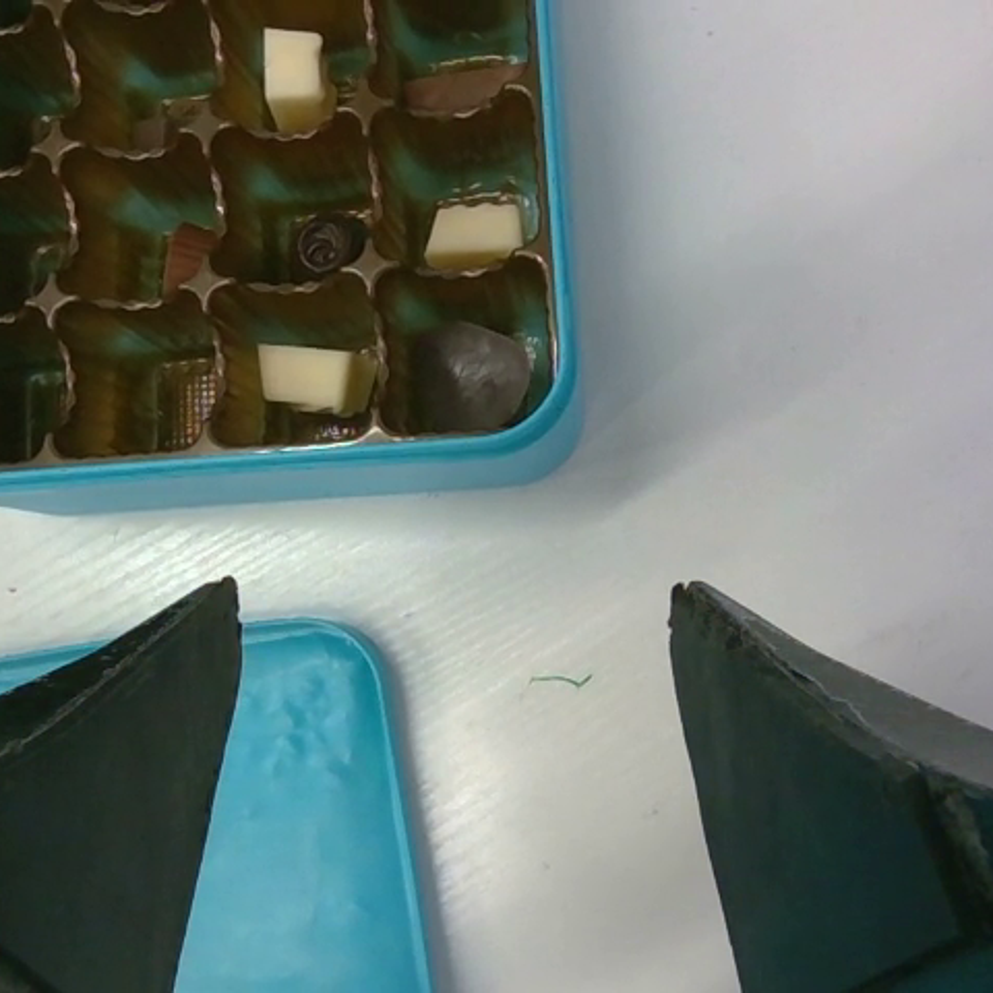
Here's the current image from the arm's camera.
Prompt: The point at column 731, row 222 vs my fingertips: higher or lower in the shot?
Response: Higher

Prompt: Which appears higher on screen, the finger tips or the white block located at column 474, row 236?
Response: The white block located at column 474, row 236

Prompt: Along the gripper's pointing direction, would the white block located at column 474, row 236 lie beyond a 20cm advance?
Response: No

